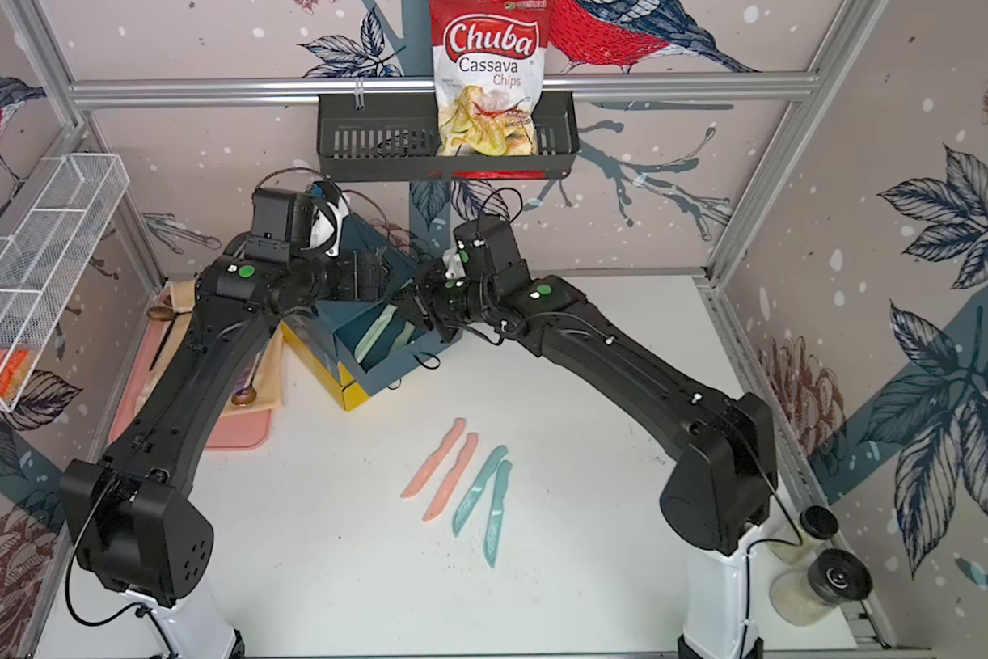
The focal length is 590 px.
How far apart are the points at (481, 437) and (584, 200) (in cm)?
52.9
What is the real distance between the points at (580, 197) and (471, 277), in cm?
58.4
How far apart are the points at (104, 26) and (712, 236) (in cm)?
118.3
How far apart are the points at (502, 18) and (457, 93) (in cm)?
11.5
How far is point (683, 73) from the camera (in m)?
0.967
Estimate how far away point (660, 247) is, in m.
1.243
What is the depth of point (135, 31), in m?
0.905
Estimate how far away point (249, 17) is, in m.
0.882
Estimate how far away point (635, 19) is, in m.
0.904
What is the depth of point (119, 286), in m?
1.139
